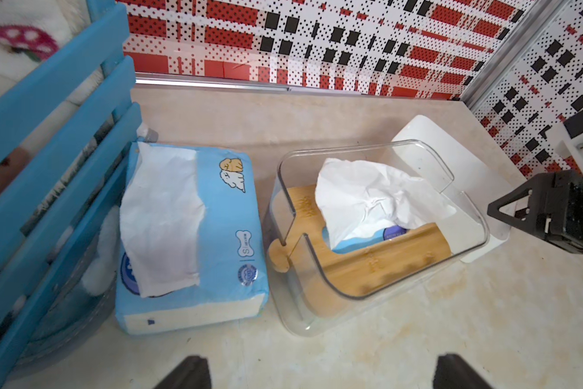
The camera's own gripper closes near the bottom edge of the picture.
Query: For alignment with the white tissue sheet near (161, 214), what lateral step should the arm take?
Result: Estimate: 11.7 centimetres to the left.
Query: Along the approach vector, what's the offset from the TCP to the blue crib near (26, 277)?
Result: 7.8 centimetres in the pointing direction.
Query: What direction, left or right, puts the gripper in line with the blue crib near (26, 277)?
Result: Going by the photo, left.
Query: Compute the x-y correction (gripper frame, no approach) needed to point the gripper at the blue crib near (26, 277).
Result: Move 17.6 centimetres to the left and 2.8 centimetres down.
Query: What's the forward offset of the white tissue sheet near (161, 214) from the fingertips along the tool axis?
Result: 13.0 centimetres from the fingertips.
